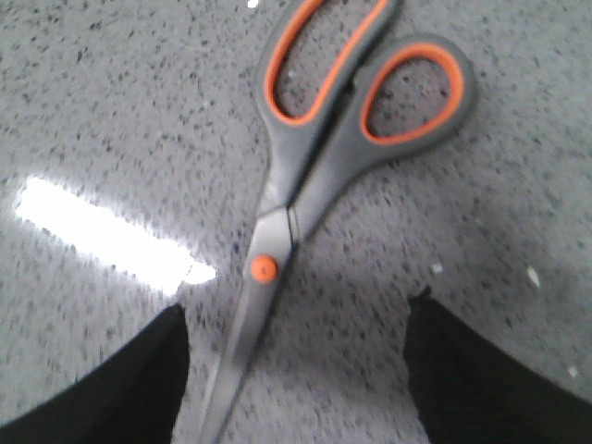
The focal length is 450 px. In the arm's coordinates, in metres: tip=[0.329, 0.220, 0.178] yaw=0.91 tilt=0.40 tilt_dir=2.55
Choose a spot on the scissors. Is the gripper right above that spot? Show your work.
Scissors: pixel (324, 147)
Spot straight below the gripper: (305, 298)
Offset right in the image ≈ 0.009 m
Offset up in the image ≈ 0.058 m
Image right, in the arm's axes = (cos(yaw), sin(yaw)) = (cos(0.91), sin(0.91)) = (0.614, 0.790)
Image up, in the arm's axes = (-sin(yaw), cos(yaw)) = (-0.790, 0.614)
Move = offset right * image right + offset up * image up = 0.009 * (0.614, 0.790) + 0.058 * (-0.790, 0.614) = (-0.040, 0.043) m
Target = tip + move = (0.329, 0.220) + (-0.040, 0.043) = (0.289, 0.263) m
Length of the move = sqrt((-0.040)^2 + 0.043^2) = 0.059 m
Lined up (within 0.02 m)? 0.059 >= 0.02, so no
